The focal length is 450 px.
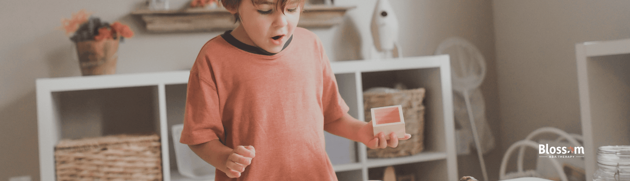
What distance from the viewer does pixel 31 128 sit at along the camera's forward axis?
1.88m

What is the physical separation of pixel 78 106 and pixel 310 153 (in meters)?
1.50

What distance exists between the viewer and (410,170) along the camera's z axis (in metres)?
2.20

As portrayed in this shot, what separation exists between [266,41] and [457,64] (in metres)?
1.72

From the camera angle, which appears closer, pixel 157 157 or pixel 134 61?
pixel 157 157

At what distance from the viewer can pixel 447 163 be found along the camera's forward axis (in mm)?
1873

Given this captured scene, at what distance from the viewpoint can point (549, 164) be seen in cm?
179

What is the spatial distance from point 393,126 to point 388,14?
1.35 meters

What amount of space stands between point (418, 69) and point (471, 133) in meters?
0.48

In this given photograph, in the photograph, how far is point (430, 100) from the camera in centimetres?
195

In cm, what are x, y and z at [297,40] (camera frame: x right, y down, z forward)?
(-3, -9, 80)

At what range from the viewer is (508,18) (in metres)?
2.21

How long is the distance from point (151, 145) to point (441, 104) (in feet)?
3.76

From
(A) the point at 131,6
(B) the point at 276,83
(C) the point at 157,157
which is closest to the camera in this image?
(B) the point at 276,83

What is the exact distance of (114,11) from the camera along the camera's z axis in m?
1.92

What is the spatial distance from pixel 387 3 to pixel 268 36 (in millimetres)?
1406

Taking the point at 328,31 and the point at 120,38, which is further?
the point at 328,31

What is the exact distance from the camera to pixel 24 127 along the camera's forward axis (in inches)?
73.7

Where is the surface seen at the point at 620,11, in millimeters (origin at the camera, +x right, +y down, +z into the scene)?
(1084, -281, 1597)

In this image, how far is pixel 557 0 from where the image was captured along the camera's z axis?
6.20ft

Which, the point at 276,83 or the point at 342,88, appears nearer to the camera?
the point at 276,83

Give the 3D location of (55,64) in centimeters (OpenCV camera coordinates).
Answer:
(-108, -11, 187)

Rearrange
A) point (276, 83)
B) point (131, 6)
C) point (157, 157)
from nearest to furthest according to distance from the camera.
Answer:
point (276, 83) → point (157, 157) → point (131, 6)
